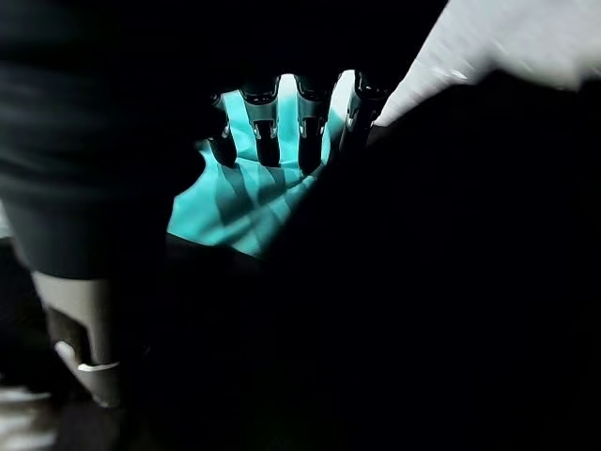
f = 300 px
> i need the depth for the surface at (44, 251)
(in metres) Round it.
0.08 m.
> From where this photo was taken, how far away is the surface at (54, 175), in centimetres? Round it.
6 cm.
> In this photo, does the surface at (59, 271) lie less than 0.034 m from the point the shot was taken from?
No.
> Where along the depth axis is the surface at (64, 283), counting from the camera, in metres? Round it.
0.08 m.
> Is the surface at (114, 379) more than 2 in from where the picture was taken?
Yes.
